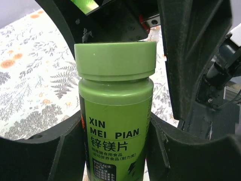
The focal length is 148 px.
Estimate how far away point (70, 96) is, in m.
0.394
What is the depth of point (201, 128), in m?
0.364
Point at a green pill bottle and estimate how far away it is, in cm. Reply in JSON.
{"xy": [114, 113], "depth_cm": 8.0}
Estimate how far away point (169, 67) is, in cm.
8.1
